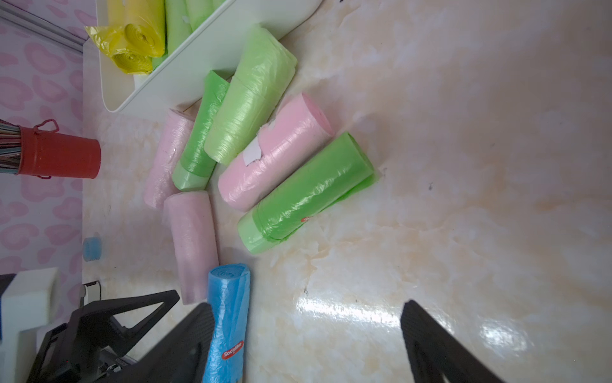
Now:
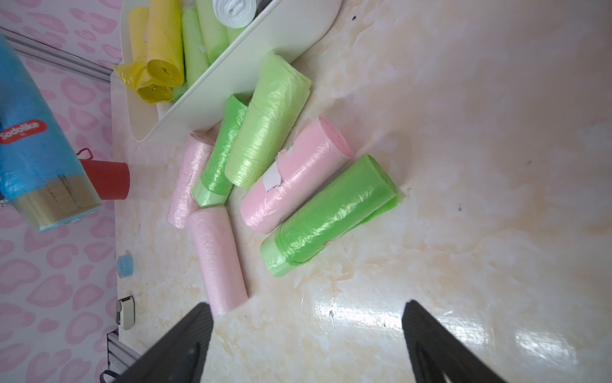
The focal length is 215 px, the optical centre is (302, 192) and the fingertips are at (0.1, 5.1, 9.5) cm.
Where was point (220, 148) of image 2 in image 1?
[200, 126]
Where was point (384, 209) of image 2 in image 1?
[361, 186]
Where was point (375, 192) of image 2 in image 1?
[353, 167]
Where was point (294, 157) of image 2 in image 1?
[276, 131]
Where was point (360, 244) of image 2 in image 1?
[336, 222]
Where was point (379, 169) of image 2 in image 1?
[358, 148]
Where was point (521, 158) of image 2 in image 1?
[486, 141]
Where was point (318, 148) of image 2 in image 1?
[300, 122]
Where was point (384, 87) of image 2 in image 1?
[366, 70]
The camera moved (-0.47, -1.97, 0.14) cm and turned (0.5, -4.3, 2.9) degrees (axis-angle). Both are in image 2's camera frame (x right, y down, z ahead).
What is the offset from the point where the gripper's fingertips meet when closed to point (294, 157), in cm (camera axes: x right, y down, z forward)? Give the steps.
In image 1: (276, 131)
Lens distortion: small, but non-square pixels can throw off triangulation
Estimated depth ~ 20.2 cm
Right of the camera ~ -0.8 cm
Down from the camera ~ -3.0 cm
Offset = (right, down, depth) - fingertips = (-0.8, -3.0, 20.2) - (0.1, 5.1, 9.5) = (-0.9, -8.1, 10.7) cm
Between the fingers? no
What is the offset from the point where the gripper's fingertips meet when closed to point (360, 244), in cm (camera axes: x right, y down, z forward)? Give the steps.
In image 1: (336, 222)
Lens distortion: small, but non-square pixels can throw off triangulation
Estimated depth ~ 21.5 cm
Right of the camera ~ 5.7 cm
Down from the camera ~ 4.8 cm
Offset = (right, down, depth) - fingertips = (5.7, 4.8, 21.5) - (0.1, 5.1, 9.5) = (5.6, -0.3, 12.0) cm
Between the fingers? no
